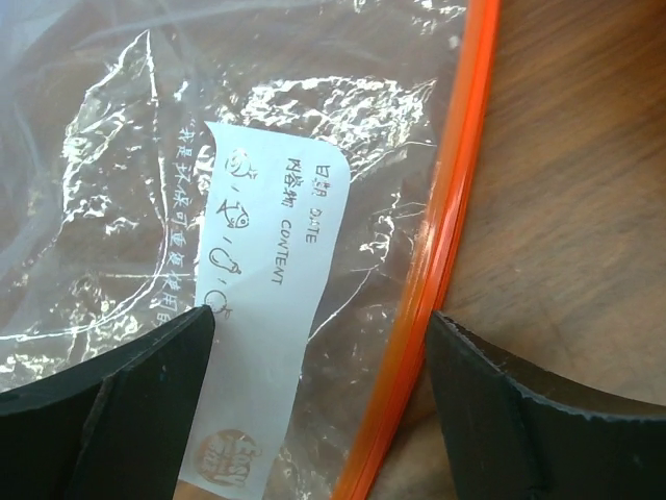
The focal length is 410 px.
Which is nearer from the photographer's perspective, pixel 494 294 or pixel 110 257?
pixel 494 294

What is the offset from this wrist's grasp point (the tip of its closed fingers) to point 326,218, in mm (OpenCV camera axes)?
(3, -37, 1)

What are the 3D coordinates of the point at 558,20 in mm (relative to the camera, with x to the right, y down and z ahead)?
(89, -95, 163)

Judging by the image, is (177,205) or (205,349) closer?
(205,349)

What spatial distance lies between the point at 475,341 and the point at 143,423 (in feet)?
0.292

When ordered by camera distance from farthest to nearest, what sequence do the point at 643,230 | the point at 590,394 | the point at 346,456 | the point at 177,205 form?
the point at 177,205, the point at 346,456, the point at 643,230, the point at 590,394

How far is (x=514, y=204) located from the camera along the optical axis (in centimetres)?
15.6

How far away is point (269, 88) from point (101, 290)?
0.137 meters

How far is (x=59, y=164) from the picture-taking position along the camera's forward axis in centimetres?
23.8

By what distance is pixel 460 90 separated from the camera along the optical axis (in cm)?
16.1

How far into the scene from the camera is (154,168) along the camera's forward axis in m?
0.219

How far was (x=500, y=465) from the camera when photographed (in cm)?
8.5

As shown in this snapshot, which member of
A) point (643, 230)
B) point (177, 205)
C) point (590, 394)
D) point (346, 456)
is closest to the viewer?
point (590, 394)

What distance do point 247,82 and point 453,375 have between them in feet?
0.586

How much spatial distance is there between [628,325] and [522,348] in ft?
0.112

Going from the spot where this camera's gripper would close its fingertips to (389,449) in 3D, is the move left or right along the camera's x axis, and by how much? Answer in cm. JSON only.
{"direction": "right", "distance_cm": 2.7}

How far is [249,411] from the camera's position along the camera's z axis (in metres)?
0.152

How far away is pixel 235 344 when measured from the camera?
0.150 m

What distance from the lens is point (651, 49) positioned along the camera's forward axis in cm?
14.8

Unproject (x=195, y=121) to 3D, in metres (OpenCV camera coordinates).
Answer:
(-0.078, -0.071, 0.218)

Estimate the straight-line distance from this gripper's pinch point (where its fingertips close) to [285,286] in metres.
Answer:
0.017

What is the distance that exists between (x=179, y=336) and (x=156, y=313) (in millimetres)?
89

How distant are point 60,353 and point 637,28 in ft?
0.965

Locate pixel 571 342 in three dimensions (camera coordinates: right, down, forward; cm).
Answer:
(8.1, 3.1, 14.0)

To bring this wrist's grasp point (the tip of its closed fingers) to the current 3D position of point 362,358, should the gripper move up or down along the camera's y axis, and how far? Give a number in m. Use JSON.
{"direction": "down", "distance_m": 0.018}

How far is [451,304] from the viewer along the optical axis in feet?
0.517
